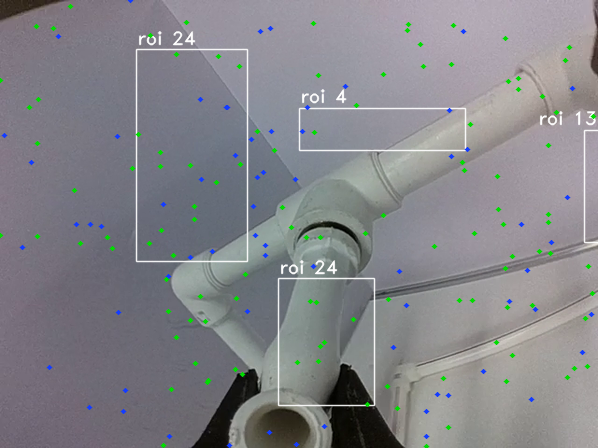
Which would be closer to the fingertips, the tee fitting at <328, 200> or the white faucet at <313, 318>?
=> white faucet
